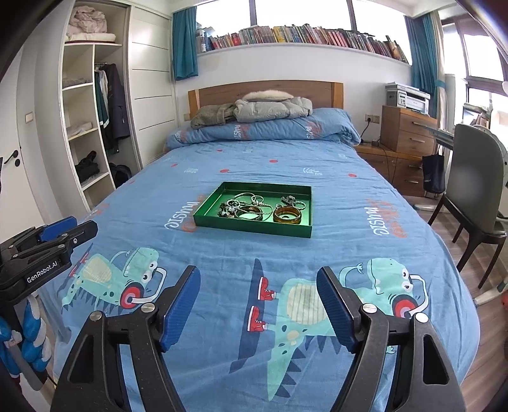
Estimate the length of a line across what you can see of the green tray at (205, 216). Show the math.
Real size ≈ 31.2 cm
Opposite edges: (203, 203), (311, 212)
Size in pixels = √((311 − 203)² + (212 − 203)²) = 108 px
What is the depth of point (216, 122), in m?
1.399
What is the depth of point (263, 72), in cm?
154.0
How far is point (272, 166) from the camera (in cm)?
87.4
